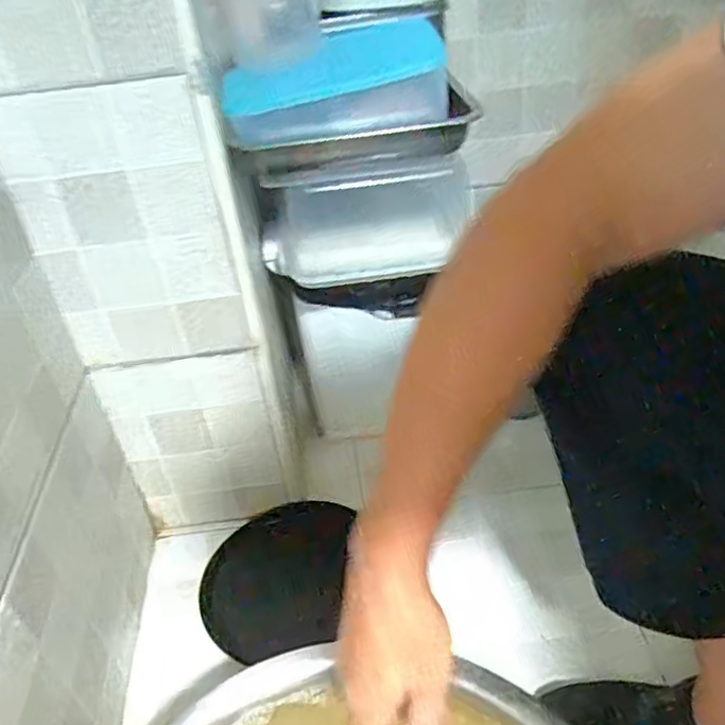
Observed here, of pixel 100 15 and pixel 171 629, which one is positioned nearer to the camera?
pixel 100 15

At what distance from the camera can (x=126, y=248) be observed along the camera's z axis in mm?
672

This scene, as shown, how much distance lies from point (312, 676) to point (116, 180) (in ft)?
1.65

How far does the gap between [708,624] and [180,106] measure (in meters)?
0.62

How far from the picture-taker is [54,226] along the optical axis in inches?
25.01

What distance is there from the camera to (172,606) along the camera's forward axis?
871mm

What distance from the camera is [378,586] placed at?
1.323 feet

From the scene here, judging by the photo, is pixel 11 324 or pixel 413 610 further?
pixel 11 324

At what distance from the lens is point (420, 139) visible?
0.66 metres

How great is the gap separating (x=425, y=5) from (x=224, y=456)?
24.49 inches

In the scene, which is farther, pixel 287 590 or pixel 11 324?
pixel 287 590

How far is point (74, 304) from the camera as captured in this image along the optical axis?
68.7 cm

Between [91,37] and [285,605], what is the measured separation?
635mm

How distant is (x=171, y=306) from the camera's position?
71.7 centimetres

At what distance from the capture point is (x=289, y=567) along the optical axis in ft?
2.56

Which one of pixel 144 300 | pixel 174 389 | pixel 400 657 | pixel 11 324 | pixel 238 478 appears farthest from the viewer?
pixel 238 478

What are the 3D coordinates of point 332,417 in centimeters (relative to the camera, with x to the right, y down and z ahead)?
(-4.8, 8.8, 103.4)

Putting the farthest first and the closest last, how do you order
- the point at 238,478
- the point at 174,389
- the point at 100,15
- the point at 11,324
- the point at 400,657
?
1. the point at 238,478
2. the point at 174,389
3. the point at 11,324
4. the point at 100,15
5. the point at 400,657

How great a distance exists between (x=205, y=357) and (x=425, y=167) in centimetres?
33.0

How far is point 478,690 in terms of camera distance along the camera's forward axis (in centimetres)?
57.7

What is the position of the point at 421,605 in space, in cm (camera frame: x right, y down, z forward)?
(3.7, 15.2, 40.4)

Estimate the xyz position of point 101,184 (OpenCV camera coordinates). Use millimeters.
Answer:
(-250, -170, 622)

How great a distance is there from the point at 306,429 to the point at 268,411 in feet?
0.53
